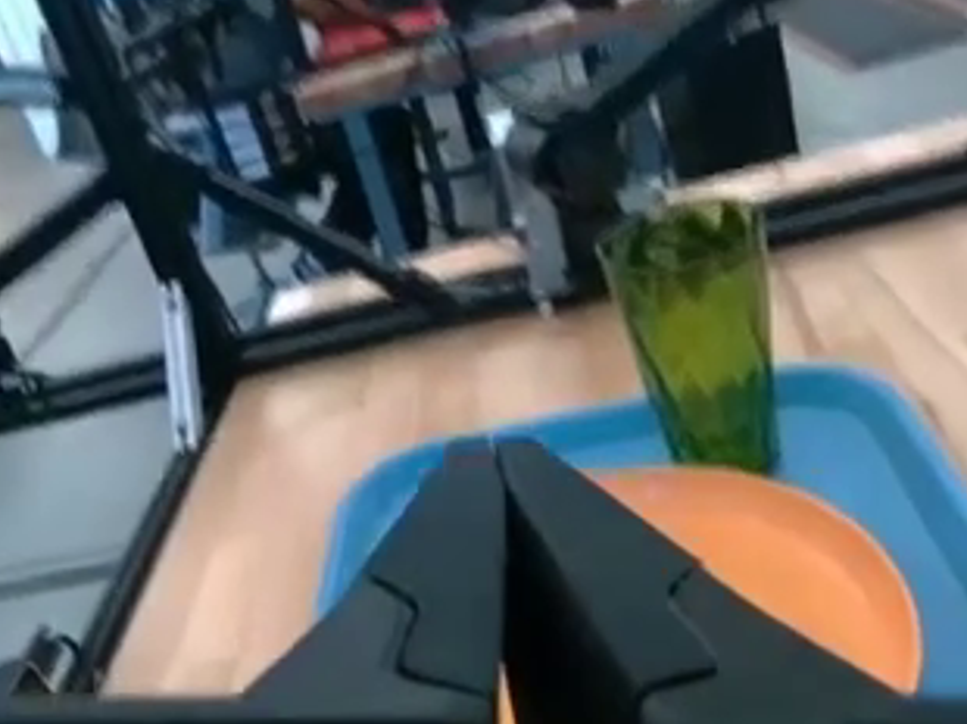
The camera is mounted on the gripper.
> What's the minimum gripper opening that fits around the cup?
7.3 centimetres
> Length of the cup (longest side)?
15.1 centimetres
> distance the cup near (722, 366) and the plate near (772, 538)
9.5 centimetres
